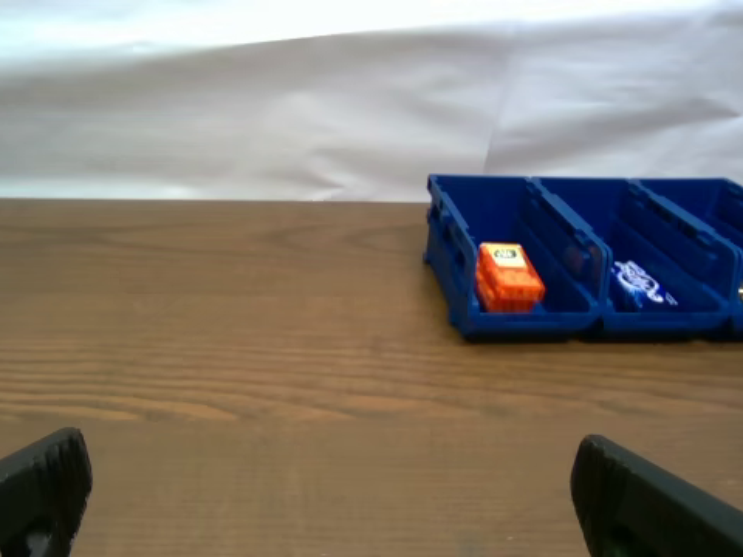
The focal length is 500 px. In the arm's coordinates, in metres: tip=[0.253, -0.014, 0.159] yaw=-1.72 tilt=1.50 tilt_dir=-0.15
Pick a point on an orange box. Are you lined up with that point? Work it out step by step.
Orange box: pixel (508, 280)
Where the gripper would land, going straight down: below the image
Gap right in the image ≈ 0.131 m
Gap up in the image ≈ 0.277 m
Image right, in the arm's axes = (cos(yaw), sin(yaw)) = (cos(-1.72), sin(-1.72)) = (-0.149, -0.989)
Image up, in the arm's axes = (-sin(yaw), cos(yaw)) = (0.989, -0.149)
Move = gap right · image right + gap up · image up = 0.131 · (-0.149, -0.989) + 0.277 · (0.989, -0.149) = (0.254, -0.171) m
Target = tip + move = (0.253, -0.014) + (0.254, -0.171) = (0.507, -0.185) m
Length of the move = √(0.254² + (-0.171)²) = 0.306 m
Lined up (within 0.02 m)? 0.306 ≥ 0.02, so no
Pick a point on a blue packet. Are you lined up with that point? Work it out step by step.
Blue packet: pixel (638, 293)
Where the gripper would land, going straight down: below the image
Gap right in the image ≈ 0.236 m
Gap up in the image ≈ 0.281 m
Image right, in the arm's axes = (cos(yaw), sin(yaw)) = (cos(-1.72), sin(-1.72)) = (-0.149, -0.989)
Image up, in the arm's axes = (-sin(yaw), cos(yaw)) = (0.989, -0.149)
Move = gap right · image right + gap up · image up = 0.236 · (-0.149, -0.989) + 0.281 · (0.989, -0.149) = (0.243, -0.275) m
Target = tip + move = (0.253, -0.014) + (0.243, -0.275) = (0.496, -0.289) m
Length of the move = √(0.243² + (-0.275)²) = 0.367 m
Lined up (within 0.02 m)? 0.367 ≥ 0.02, so no
